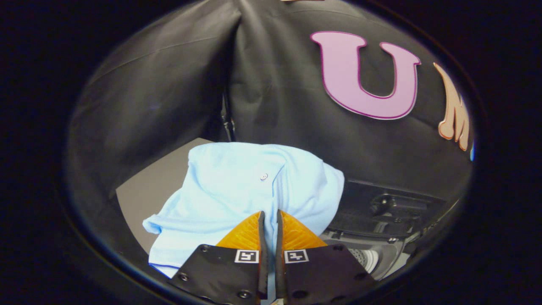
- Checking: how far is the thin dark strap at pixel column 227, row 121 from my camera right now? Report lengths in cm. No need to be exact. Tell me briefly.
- Estimated at 46 cm.
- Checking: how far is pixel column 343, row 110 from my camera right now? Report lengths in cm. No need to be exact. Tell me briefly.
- Estimated at 34 cm.
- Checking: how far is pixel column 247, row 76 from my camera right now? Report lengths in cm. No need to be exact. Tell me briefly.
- Estimated at 37 cm.
